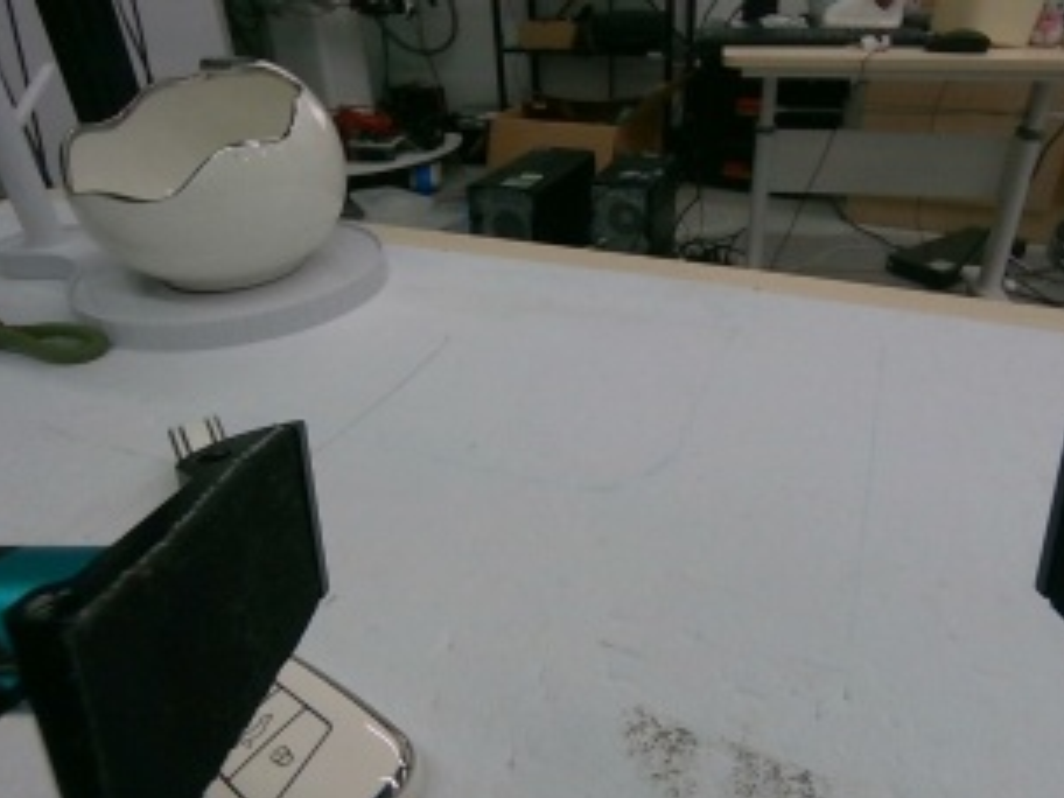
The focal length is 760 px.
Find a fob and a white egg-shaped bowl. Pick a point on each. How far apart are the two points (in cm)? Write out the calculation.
Fob: at (316, 778), depth ≈ 16.2 cm
White egg-shaped bowl: at (204, 180), depth ≈ 34.7 cm
Difference across the image ≈ 22.2 cm
Depth difference = 34.7 − 16.2 = 18.5 cm
Total distance = √(difference across the image² + depth difference²) = √(22.2² + 18.5²) = 28.9 cm
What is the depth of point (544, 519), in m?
0.258
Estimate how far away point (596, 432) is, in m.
0.301
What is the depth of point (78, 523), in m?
0.260
